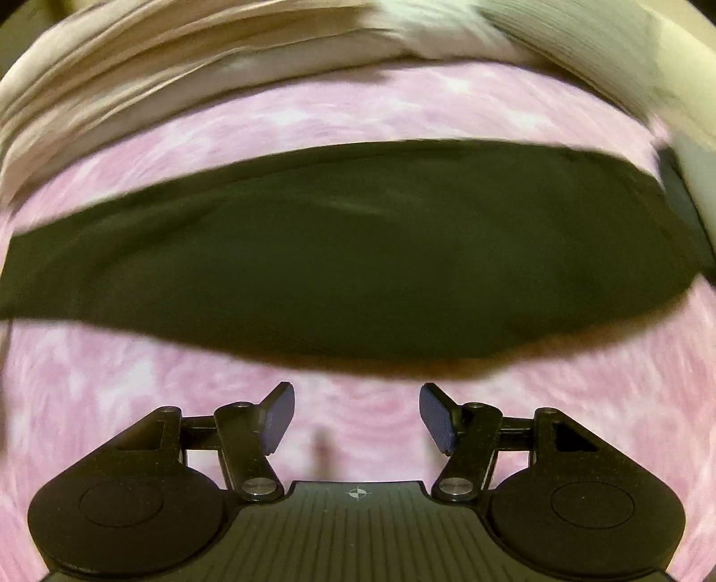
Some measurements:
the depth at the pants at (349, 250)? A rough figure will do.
10 inches.
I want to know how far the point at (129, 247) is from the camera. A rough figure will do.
11 inches.
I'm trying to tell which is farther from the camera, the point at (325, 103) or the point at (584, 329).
The point at (325, 103).
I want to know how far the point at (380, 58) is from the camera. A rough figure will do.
17 inches.
